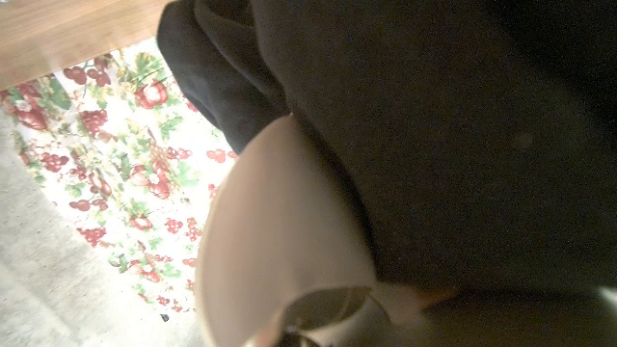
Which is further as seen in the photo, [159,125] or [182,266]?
[182,266]

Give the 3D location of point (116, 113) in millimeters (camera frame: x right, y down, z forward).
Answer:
(-483, -162, 534)

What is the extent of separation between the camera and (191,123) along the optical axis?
21.67 inches

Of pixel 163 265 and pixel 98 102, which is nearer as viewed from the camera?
pixel 98 102

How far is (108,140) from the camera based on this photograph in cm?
56.1

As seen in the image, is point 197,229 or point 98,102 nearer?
point 98,102

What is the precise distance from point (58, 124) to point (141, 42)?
0.312 metres

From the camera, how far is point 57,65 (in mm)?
470

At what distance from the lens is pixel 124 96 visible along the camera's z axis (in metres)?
0.518

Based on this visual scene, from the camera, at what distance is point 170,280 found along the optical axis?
0.785m

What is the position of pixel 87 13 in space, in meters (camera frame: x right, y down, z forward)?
(-0.331, -0.234, 0.319)

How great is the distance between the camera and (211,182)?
61.8 centimetres

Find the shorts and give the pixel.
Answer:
(423, 125)

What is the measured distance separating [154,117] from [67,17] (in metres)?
0.238

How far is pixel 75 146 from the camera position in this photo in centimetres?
56.7

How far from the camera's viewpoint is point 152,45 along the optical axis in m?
0.475

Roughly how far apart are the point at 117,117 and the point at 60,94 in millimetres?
124

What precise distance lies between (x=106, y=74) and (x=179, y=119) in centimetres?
17.0
